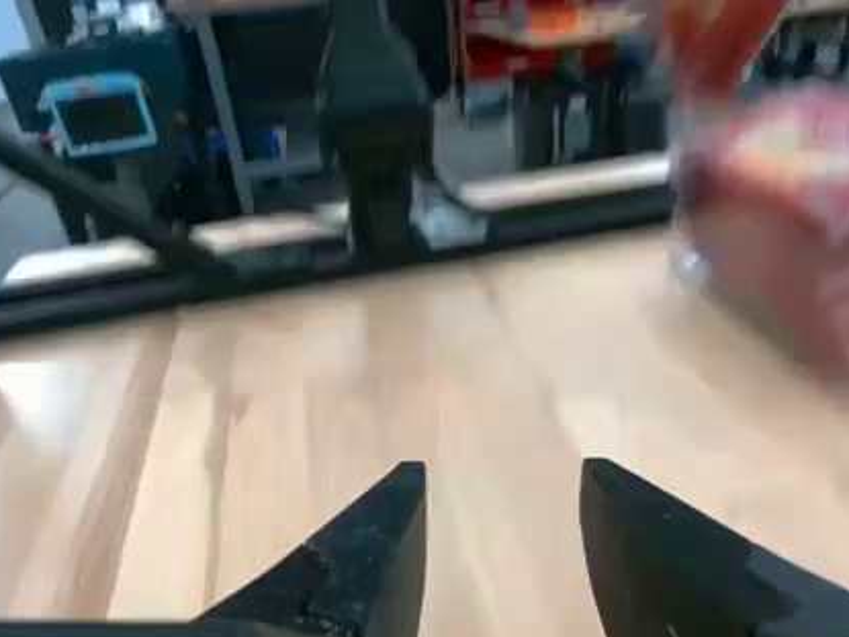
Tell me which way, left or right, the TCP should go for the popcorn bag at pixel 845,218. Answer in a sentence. For alignment with the popcorn bag at pixel 845,218, the direction of travel is right.
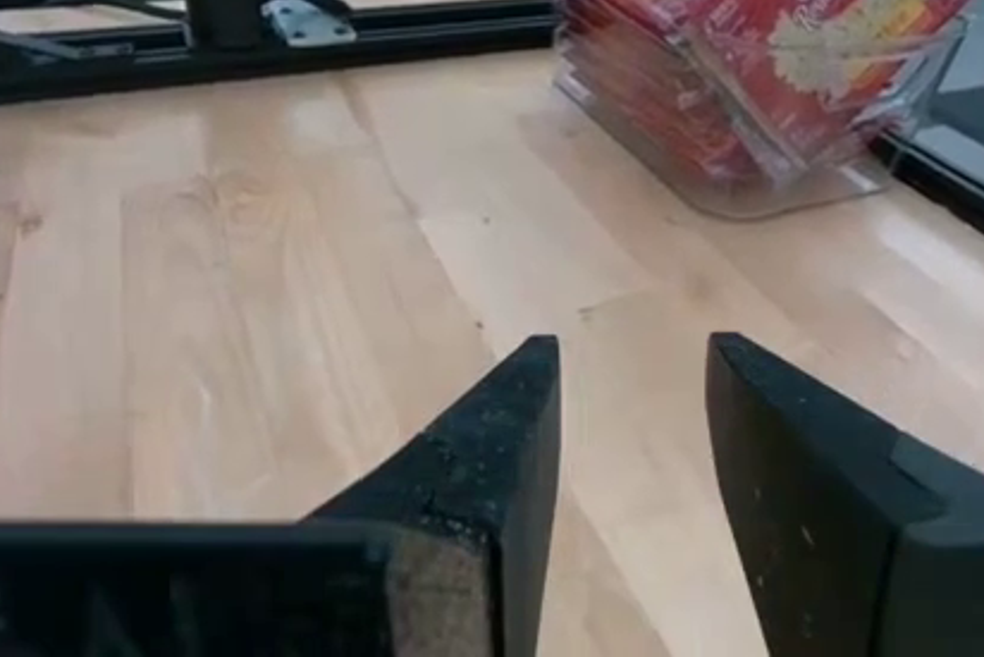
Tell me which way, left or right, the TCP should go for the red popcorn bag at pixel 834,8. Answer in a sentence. For alignment with the red popcorn bag at pixel 834,8, the direction of travel is right.
